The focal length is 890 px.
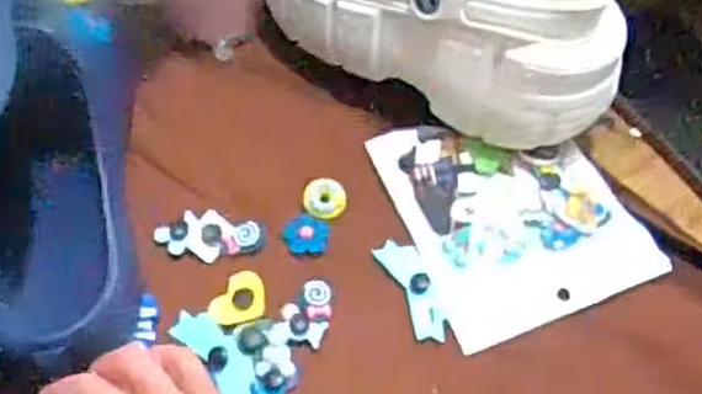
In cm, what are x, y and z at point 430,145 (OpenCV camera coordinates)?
(4.6, -2.9, 51.6)

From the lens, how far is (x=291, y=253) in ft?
1.59

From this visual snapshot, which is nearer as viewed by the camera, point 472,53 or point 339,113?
point 472,53

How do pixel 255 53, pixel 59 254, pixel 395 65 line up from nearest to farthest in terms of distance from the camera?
pixel 59 254, pixel 395 65, pixel 255 53

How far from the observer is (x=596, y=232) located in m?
0.48

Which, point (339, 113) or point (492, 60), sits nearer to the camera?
point (492, 60)

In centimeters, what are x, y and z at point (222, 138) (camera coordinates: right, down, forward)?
(-7.7, -3.5, 53.5)

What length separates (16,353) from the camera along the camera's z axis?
42.0cm

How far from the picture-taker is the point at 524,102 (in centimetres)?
46.3

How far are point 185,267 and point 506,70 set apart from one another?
0.20m

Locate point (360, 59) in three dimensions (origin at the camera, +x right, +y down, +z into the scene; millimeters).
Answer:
(5, -81, 527)

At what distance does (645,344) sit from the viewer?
44.5 cm

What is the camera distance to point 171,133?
0.53 m

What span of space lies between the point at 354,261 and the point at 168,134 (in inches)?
5.56

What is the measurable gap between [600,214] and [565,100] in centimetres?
6.8

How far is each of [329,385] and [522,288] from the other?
11.2 centimetres

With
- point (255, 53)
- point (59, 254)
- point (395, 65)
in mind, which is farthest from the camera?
point (255, 53)

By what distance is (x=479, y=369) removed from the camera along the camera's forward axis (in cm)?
45.1

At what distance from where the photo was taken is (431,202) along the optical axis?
0.50 meters

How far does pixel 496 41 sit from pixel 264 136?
156 millimetres

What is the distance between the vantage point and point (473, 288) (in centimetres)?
46.9

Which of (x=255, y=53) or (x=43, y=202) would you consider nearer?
(x=43, y=202)

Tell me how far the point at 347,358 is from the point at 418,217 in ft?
0.30
